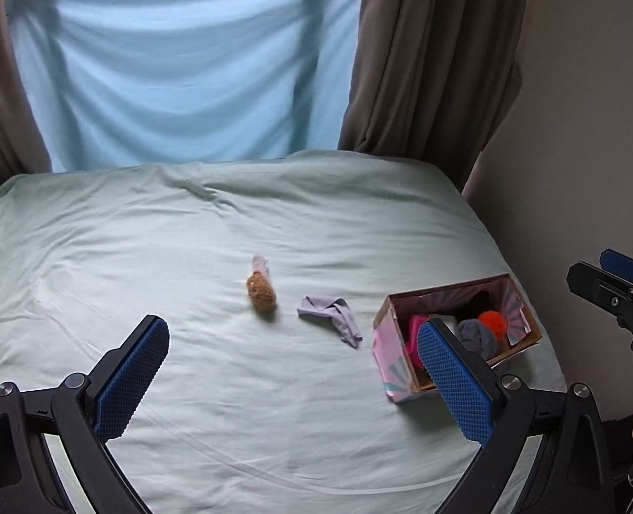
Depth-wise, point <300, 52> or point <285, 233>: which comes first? point <285, 233>
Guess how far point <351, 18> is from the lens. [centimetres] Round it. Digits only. 73
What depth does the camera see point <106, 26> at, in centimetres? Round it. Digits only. 54
